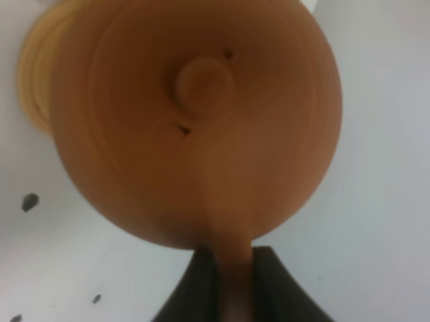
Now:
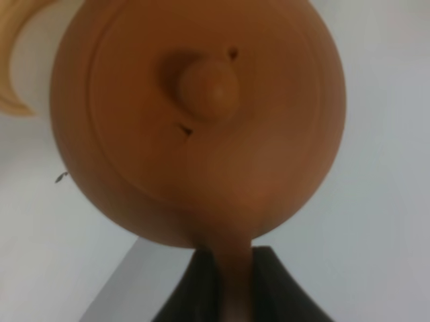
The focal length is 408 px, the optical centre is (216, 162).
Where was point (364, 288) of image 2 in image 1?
out of view
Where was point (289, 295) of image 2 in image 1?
on the gripper
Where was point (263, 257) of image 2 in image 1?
on the gripper
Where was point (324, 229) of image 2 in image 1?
[414, 183]
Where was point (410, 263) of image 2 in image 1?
out of view
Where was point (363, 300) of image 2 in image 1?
out of view
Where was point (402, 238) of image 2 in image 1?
out of view
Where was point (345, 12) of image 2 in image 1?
out of view
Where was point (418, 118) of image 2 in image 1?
out of view
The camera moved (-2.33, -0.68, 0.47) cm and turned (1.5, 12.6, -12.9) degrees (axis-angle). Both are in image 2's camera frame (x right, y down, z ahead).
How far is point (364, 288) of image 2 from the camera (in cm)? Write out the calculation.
Match in image 1: out of view, so can't triangulate
Estimated depth ≈ 47.0 cm
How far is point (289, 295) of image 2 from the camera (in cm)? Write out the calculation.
Match in image 1: it moves with the camera, so can't triangulate
Estimated depth ≈ 8.8 cm
